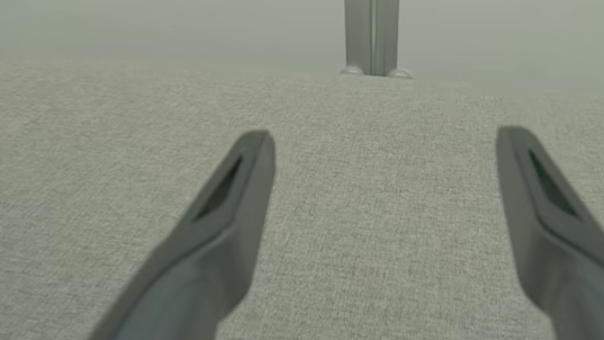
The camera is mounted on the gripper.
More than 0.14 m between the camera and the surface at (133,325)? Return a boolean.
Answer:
False
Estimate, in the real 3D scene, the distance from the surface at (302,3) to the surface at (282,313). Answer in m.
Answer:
0.582 m.
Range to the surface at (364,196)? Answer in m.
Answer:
0.322 m.
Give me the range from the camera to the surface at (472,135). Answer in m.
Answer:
0.373 m.
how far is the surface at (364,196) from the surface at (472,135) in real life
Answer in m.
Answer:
0.103 m.
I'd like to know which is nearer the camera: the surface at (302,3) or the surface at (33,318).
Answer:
The surface at (33,318).
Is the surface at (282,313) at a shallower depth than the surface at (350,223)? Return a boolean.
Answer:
True
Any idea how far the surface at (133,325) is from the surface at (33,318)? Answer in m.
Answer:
0.226 m.
